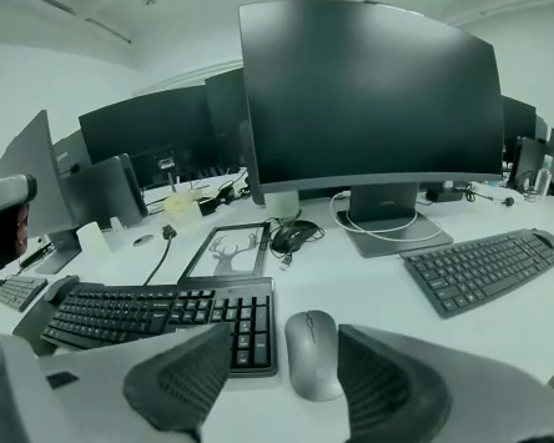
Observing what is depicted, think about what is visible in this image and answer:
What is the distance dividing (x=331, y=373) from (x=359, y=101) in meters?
0.356

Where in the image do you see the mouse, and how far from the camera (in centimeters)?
[315,353], 16.2 centimeters

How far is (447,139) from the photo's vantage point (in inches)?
9.93

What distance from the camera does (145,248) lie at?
44.5 cm

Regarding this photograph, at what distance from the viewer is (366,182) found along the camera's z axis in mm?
286

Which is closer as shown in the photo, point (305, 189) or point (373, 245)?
point (305, 189)

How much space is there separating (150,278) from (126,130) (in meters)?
0.651

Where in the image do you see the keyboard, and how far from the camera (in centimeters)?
(156, 317), 22.0 centimeters

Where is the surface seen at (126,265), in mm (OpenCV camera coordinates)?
(-368, 103, 386)

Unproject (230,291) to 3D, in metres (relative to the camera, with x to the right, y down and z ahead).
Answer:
(-0.069, 0.102, 0.261)

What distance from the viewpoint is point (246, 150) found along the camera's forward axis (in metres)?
0.490

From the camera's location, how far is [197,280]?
30.2 centimetres

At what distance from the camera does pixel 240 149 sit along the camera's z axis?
0.684 meters

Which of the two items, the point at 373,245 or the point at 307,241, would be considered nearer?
the point at 373,245

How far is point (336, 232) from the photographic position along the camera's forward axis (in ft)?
1.310

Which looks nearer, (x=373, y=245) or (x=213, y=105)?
(x=373, y=245)

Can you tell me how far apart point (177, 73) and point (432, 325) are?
141.02 inches

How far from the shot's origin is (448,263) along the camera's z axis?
0.237 metres

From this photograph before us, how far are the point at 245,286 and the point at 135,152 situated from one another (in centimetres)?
74.7
